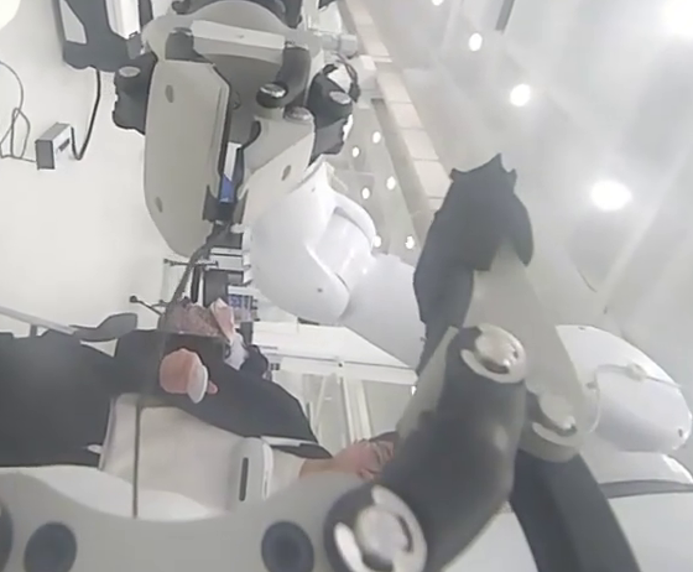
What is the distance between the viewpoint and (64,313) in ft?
8.286

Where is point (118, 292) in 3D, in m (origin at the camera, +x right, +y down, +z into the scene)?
(-1.498, 0.066, 3.479)

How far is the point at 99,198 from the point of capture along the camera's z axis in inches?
111.14

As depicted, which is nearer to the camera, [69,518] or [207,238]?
[69,518]

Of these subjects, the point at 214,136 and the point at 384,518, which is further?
the point at 214,136

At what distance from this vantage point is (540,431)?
8.9 centimetres

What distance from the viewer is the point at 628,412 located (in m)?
0.576

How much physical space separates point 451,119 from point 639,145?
1.947 m

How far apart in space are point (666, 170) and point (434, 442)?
17.537ft

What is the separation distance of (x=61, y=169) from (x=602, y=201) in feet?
14.765

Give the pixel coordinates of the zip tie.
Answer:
(139, 450)

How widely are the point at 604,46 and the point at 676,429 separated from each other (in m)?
5.280

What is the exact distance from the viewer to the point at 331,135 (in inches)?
8.03

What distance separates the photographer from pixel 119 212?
3278 mm

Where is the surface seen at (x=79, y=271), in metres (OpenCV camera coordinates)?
(-1.375, -0.049, 2.670)

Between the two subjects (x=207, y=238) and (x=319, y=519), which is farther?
(x=207, y=238)

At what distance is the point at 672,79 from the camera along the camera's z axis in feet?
15.419

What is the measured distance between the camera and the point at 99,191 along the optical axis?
2.805m
